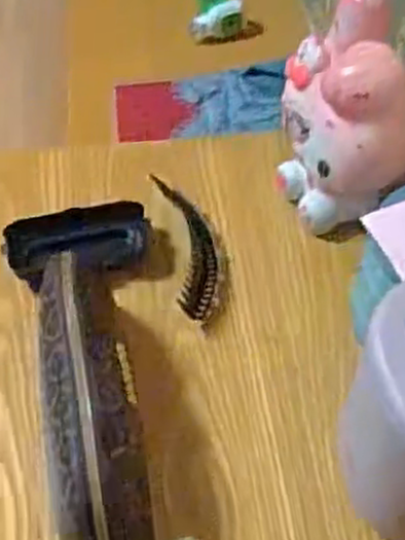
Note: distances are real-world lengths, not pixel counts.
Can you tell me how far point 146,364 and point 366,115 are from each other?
0.762 feet

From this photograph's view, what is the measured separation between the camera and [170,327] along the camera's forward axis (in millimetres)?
593

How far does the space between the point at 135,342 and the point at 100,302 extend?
0.167ft

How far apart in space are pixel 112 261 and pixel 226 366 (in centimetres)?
12.5

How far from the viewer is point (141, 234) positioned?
25.12 inches

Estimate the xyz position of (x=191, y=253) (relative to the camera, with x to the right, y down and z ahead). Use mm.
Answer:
(-9, -13, 641)

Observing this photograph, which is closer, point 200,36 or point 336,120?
point 336,120

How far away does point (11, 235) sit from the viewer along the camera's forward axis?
0.623 meters

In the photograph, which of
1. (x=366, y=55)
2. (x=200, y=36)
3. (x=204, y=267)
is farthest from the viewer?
(x=200, y=36)

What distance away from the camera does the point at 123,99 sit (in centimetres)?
100.5

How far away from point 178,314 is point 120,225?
3.60 inches

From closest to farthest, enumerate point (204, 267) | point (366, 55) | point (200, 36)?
point (366, 55) < point (204, 267) < point (200, 36)

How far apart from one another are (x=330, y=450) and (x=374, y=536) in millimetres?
76

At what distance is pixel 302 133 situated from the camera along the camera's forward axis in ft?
1.910

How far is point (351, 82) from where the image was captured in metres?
0.531

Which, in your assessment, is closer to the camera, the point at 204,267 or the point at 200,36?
the point at 204,267

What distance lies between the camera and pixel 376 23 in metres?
0.533

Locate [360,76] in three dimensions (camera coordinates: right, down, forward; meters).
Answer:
(0.103, -0.126, 0.527)

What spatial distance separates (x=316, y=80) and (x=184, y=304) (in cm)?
18.7

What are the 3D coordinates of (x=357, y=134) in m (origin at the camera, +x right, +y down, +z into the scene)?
(0.105, -0.093, 0.552)

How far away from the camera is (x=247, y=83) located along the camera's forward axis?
0.922 metres

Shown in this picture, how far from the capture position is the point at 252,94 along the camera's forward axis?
3.021 ft
